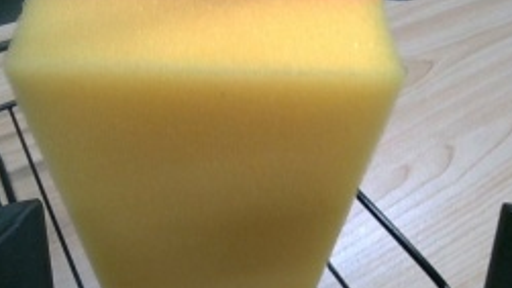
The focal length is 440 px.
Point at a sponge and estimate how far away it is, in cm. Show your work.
Pixel: (202, 137)
Opposite edges: (37, 142), (376, 142)
Span in pixels = 376 - 37 = 339 px
Actual span ≈ 6.7 cm
Distance from the camera = focal length · actual span / span in pixels = 440 · 6.7 / 339 = 8.7 cm
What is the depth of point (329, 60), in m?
0.076
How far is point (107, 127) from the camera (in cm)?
8.3
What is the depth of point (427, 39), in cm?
31.2
